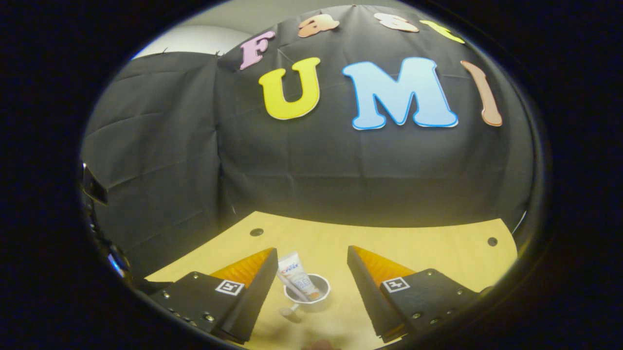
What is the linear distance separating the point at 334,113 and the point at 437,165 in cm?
42.2

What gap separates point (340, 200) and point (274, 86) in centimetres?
65.7

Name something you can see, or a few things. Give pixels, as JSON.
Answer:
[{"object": "cup", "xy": [319, 303]}, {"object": "thin toothbrush", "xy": [294, 288]}, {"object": "toothpaste", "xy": [290, 268]}]

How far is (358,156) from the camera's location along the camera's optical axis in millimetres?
533

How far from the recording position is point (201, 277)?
0.06 meters

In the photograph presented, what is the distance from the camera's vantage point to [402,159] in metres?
0.45

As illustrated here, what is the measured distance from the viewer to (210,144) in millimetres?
790

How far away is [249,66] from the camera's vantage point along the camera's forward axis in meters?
0.62

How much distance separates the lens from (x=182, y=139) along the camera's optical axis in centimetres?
62.6

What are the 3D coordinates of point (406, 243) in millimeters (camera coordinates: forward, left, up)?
(375, -284, -219)

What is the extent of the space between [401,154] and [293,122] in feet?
1.46

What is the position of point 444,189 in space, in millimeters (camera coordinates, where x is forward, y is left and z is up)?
(392, -449, -39)

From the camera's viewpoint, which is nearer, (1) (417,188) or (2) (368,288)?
(2) (368,288)

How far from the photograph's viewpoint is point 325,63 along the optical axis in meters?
0.48

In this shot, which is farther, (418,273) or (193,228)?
(193,228)

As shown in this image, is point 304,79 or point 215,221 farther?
point 215,221

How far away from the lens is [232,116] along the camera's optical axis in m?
0.75

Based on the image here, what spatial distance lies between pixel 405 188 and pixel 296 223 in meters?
0.44
